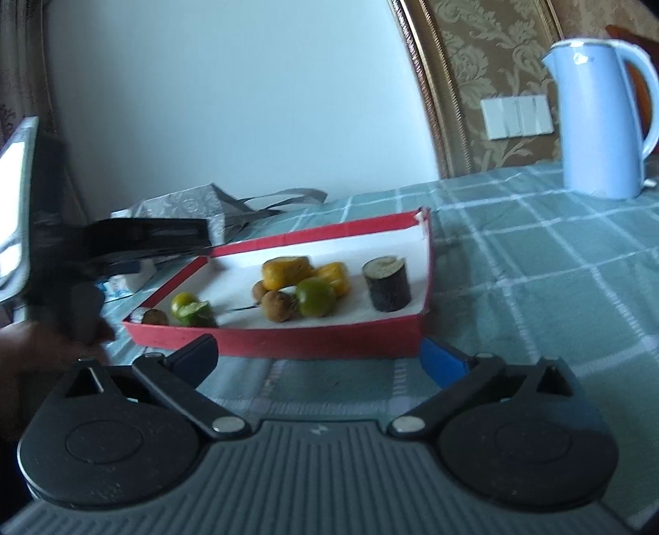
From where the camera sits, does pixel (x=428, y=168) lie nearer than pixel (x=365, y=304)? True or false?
false
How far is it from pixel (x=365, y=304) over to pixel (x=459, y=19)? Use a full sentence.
The estimated distance from pixel (x=459, y=19) to pixel (x=365, y=304) is 637 mm.
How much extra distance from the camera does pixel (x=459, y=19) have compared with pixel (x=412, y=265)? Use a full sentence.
The range offset of pixel (x=459, y=19) beyond pixel (x=412, y=265) is 157 mm.
